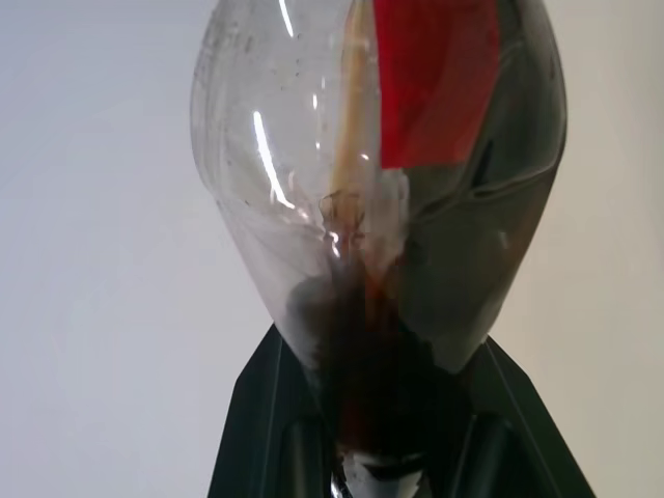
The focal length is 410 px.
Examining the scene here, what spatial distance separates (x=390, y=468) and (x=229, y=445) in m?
0.03

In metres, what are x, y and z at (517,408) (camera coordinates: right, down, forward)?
(0.030, 0.026, 0.066)

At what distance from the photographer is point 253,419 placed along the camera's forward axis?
0.06 m

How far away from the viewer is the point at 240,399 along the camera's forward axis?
65 millimetres

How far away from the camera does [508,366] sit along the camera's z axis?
7.5 centimetres

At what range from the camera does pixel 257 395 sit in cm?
6.5

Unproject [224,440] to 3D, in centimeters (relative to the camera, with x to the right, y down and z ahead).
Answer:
(-1.6, 2.8, 6.0)

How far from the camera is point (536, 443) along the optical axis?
6.2cm

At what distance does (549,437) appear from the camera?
0.06 m

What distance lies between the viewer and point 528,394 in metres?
0.07

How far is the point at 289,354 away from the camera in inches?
2.78

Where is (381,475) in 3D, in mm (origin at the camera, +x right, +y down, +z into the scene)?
(9, 39, 70)

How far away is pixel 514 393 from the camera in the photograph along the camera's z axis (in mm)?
69
